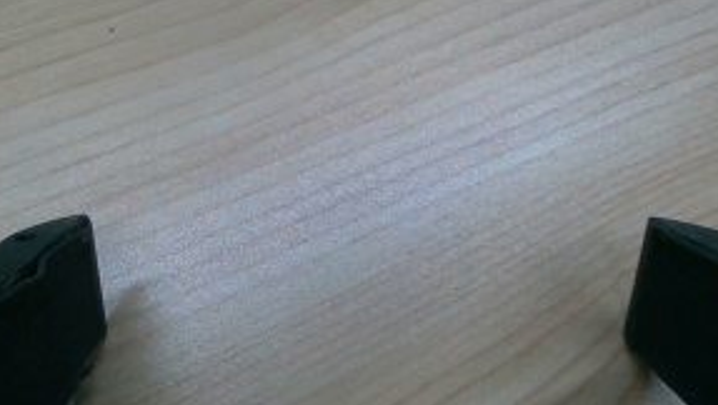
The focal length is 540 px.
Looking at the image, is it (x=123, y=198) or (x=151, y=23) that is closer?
(x=123, y=198)

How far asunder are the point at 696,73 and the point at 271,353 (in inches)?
4.49

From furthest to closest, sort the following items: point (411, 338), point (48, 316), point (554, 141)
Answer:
1. point (554, 141)
2. point (411, 338)
3. point (48, 316)

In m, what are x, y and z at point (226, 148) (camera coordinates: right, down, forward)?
(-0.028, -0.011, 0.112)

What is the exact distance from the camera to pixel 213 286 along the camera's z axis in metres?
0.099

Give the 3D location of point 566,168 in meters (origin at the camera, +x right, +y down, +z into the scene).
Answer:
(0.043, -0.007, 0.117)

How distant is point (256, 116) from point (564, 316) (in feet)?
0.238

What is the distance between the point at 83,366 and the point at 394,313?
5.3cm

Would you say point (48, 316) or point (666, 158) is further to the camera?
point (666, 158)

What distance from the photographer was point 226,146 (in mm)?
112

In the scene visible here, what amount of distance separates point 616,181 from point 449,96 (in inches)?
1.52

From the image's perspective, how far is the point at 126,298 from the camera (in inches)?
3.78

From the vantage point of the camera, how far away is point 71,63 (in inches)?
4.66

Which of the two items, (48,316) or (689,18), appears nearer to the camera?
(48,316)

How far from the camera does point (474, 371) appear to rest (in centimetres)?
9.6

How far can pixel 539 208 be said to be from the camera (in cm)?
11.2

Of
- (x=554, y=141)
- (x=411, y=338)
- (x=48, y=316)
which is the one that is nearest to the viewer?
(x=48, y=316)

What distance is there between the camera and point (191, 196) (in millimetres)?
106

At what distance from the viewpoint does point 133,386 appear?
90 millimetres

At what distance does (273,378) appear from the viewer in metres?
0.092

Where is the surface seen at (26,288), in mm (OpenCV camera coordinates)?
(-42, 11, 64)

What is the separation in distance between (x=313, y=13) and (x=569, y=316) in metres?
0.087
